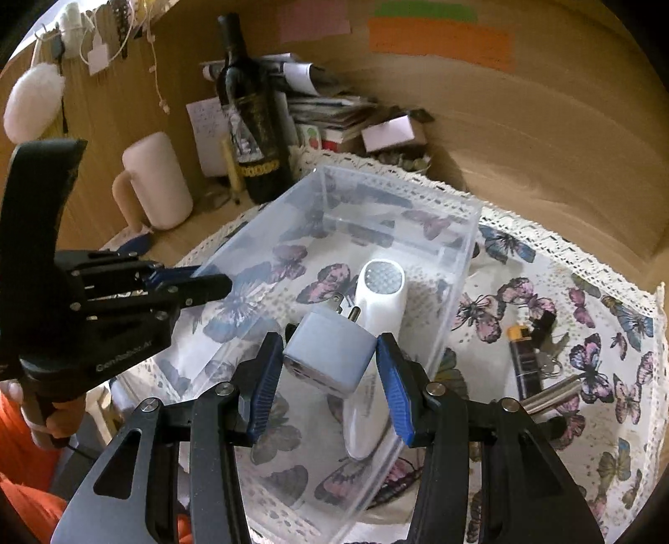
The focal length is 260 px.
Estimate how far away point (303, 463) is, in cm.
13.8
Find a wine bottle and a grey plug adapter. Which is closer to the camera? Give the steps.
Wine bottle: pixel (242, 85), depth ≈ 24.1 cm
Grey plug adapter: pixel (328, 352), depth ≈ 10.5 cm
Comparison: 10.5 < 24.1
Closer: grey plug adapter
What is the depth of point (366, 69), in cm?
29.7
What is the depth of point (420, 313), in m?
0.208
